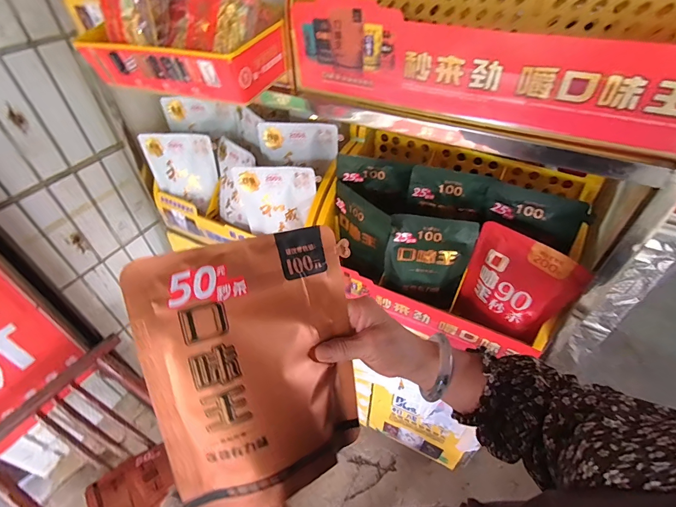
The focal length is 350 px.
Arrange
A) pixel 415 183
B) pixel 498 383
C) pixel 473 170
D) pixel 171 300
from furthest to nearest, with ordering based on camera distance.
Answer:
pixel 473 170 > pixel 415 183 > pixel 498 383 > pixel 171 300

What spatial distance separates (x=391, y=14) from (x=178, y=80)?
0.946 ft

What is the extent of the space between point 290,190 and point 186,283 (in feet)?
1.610

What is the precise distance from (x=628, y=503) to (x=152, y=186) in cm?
100.5

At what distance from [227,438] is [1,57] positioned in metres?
0.839

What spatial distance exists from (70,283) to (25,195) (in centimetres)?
24.0

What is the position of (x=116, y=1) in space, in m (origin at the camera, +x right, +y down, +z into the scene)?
(-0.298, -0.340, 0.470)

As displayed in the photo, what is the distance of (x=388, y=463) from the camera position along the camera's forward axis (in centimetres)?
109.9

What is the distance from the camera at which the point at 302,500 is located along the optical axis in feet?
3.439

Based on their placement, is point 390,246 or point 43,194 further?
point 43,194

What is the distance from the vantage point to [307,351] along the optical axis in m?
0.311

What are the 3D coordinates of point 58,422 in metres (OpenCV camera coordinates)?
(-0.679, 0.411, 0.850)

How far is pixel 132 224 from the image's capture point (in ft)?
3.273

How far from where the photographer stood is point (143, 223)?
3.368 feet

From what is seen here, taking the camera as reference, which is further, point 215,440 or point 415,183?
point 415,183

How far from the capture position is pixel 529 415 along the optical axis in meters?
0.318

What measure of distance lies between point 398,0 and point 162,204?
28.67 inches

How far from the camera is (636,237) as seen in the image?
16.72 inches

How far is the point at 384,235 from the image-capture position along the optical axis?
0.646m

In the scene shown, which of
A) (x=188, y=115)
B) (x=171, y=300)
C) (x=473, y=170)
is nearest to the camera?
(x=171, y=300)

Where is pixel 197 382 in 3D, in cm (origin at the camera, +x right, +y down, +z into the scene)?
(-10.5, 9.6, 26.0)

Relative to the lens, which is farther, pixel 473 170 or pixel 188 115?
pixel 188 115

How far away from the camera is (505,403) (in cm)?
33.3
